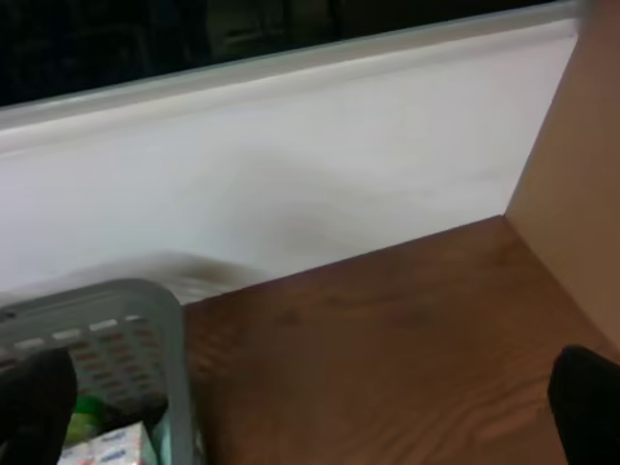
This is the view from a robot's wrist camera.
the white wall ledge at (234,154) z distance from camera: 541mm
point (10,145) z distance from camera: 446mm
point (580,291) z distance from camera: 672mm
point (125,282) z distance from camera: 430mm
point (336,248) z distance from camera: 745mm
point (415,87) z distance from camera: 545mm
